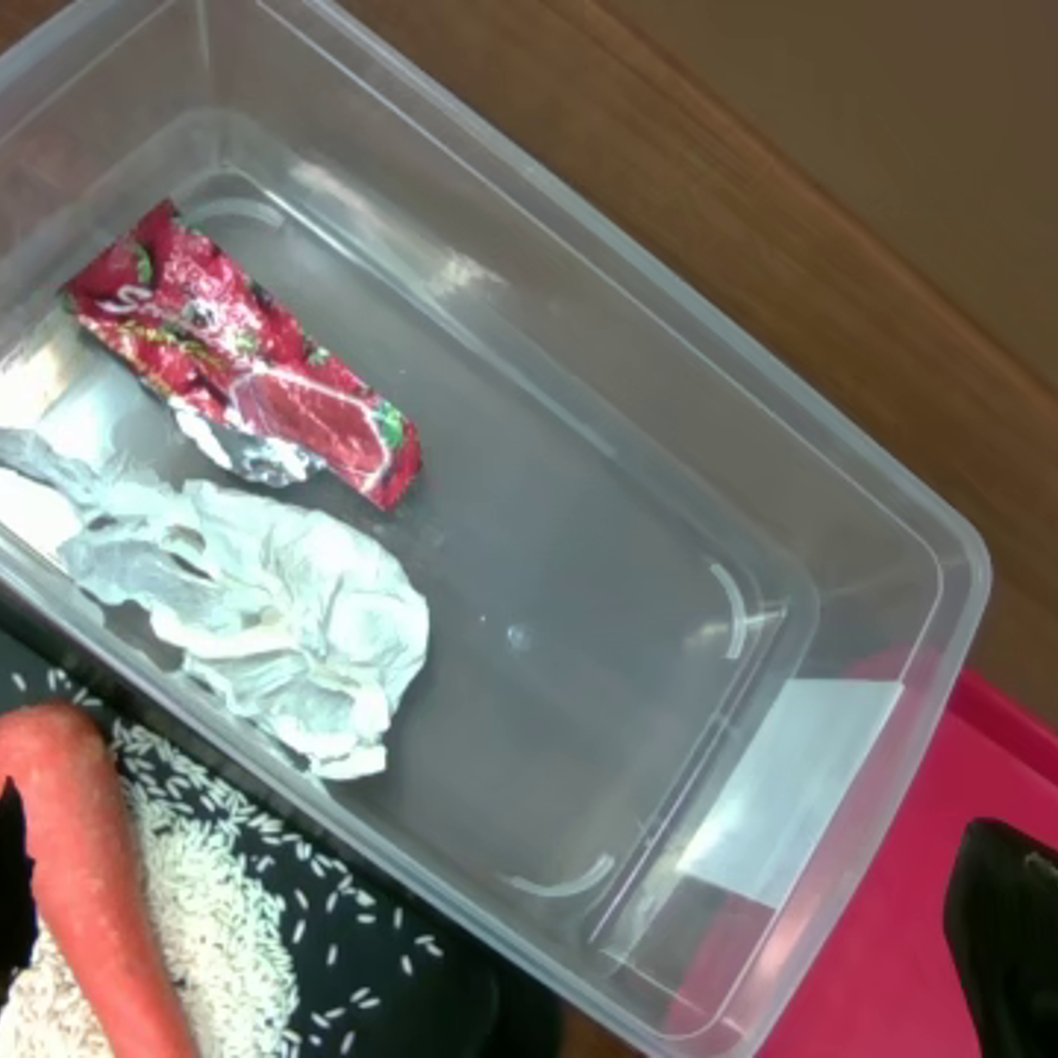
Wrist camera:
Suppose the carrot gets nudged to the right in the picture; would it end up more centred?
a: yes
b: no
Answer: a
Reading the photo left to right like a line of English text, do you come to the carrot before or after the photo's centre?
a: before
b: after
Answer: a
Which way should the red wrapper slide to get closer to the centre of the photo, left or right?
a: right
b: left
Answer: a
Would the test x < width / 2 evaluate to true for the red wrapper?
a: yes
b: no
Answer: a
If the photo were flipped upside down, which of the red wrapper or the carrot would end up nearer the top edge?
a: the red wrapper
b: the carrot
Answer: b
